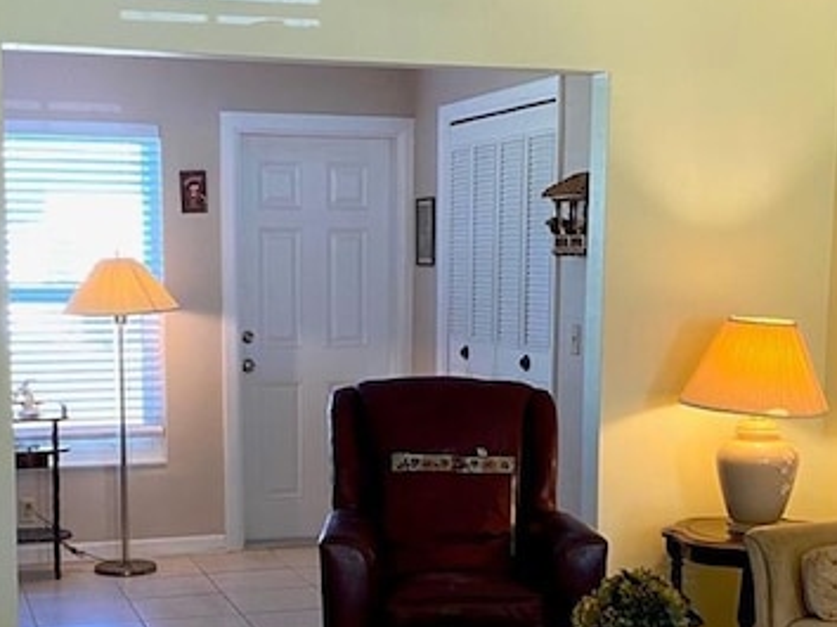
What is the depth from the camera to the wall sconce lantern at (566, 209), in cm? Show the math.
Edges: (573, 172), (573, 256)
Physical size parallel to the image plane: about 31.3 cm
Size in pixels = 256 - 172 = 84 px
Focal length: about 1490 px
Distance = focal length * physical size / size in pixels = 1490 * 31.3 / 84 = 555.2 cm
